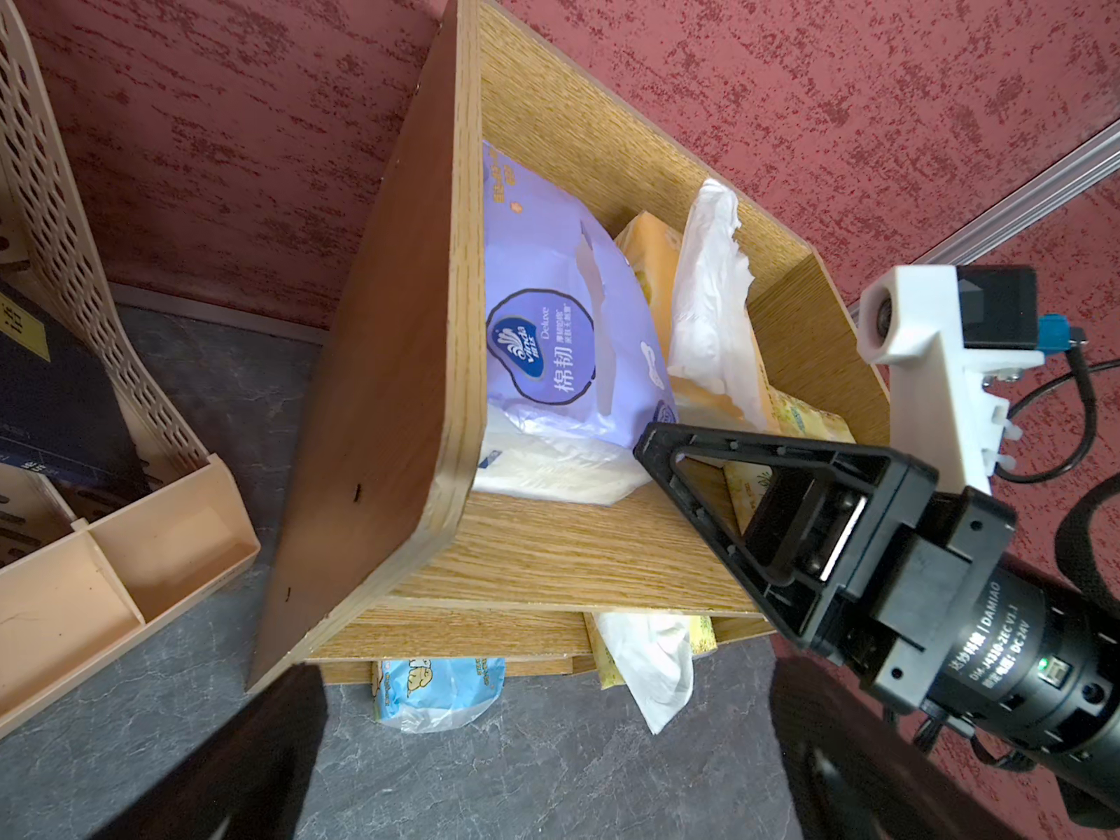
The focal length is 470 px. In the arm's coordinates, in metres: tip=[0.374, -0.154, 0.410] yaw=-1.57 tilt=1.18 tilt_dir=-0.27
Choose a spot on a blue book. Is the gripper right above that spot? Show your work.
Blue book: pixel (5, 389)
Where the gripper would land: (265, 758)
Offset right in the picture ≈ -0.210 m
Offset up in the picture ≈ 0.162 m
Picture right, in the arm's axes = (cos(yaw), sin(yaw)) = (cos(-1.57), sin(-1.57)) = (0.001, -1.000)
Picture up, in the arm's axes = (-sin(yaw), cos(yaw)) = (1.000, 0.001)
Move = offset right × picture right + offset up × picture up = -0.210 × (0.001, -1.000) + 0.162 × (1.000, 0.001) = (0.162, 0.210) m
New position = tip + move = (0.374, -0.154) + (0.162, 0.210) = (0.536, 0.056) m
Distance to move = √(0.162² + 0.210²) = 0.265 m
Lined up (within 0.02 m)? 0.265 ≥ 0.02, so no
